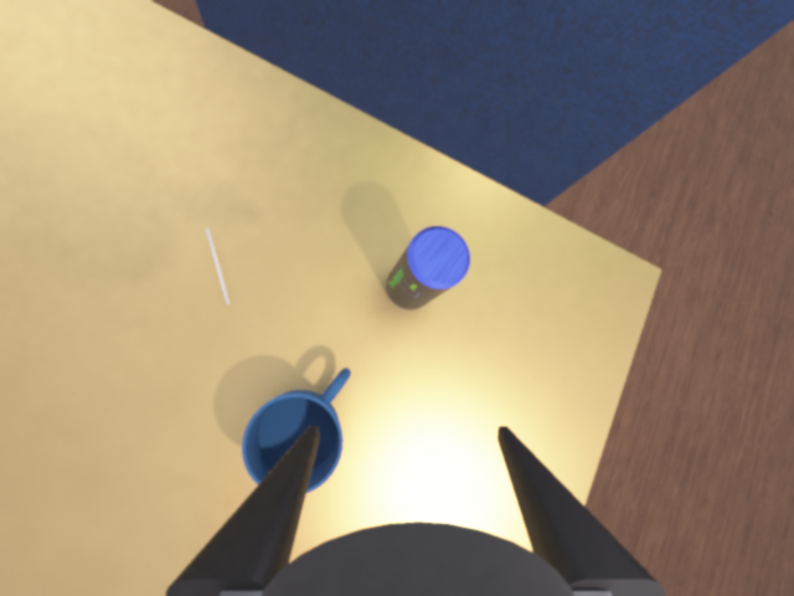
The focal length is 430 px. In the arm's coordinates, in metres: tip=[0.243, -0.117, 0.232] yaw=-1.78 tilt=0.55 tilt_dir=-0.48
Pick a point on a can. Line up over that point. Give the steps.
Can: pixel (428, 267)
Where the gripper would land: (358, 394)
Offset right in the picture ≈ 0.045 m
Offset up in the picture ≈ 0.107 m
Picture right, in the arm's axes = (cos(yaw), sin(yaw)) = (cos(-1.78), sin(-1.78)) = (-0.208, -0.978)
Picture up, in the arm's axes = (-sin(yaw), cos(yaw)) = (0.978, -0.208)
Move = offset right × picture right + offset up × picture up = 0.045 × (-0.208, -0.978) + 0.107 × (0.978, -0.208) = (0.095, -0.066) m
Target = tip + move = (0.243, -0.117) + (0.095, -0.066) = (0.338, -0.183) m
Length of the move = √(0.095² + (-0.066)²) = 0.116 m
Lined up already (within 0.02 m)? 0.116 ≥ 0.02, so no
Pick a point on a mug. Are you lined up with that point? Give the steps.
Mug: pixel (288, 428)
Where the gripper would land: (358, 394)
Offset right in the picture ≈ -0.069 m
Offset up in the picture ≈ -0.032 m
Picture right, in the arm's axes = (cos(yaw), sin(yaw)) = (cos(-1.78), sin(-1.78)) = (-0.208, -0.978)
Picture up, in the arm's axes = (-sin(yaw), cos(yaw)) = (0.978, -0.208)
Move = offset right × picture right + offset up × picture up = -0.069 × (-0.208, -0.978) + (-0.032) × (0.978, -0.208) = (-0.017, 0.074) m
Target = tip + move = (0.243, -0.117) + (-0.017, 0.074) = (0.226, -0.043) m
Length of the move = √((-0.017)² + 0.074²) = 0.076 m
Lined up (within 0.02 m)? 0.076 ≥ 0.02, so no
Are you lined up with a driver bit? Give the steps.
Driver bit: pixel (217, 266)
Where the gripper would land: (358, 394)
Offset right in the picture ≈ -0.147 m
Offset up in the picture ≈ 0.131 m
Picture right, in the arm's axes = (cos(yaw), sin(yaw)) = (cos(-1.78), sin(-1.78)) = (-0.208, -0.978)
Picture up, in the arm's axes = (-sin(yaw), cos(yaw)) = (0.978, -0.208)
Move = offset right × picture right + offset up × picture up = -0.147 × (-0.208, -0.978) + 0.131 × (0.978, -0.208) = (0.159, 0.117) m
Target = tip + move = (0.243, -0.117) + (0.159, 0.117) = (0.402, 0.000) m
Length of the move = √(0.159² + 0.117²) = 0.197 m
Lined up (within 0.02 m)? 0.197 ≥ 0.02, so no
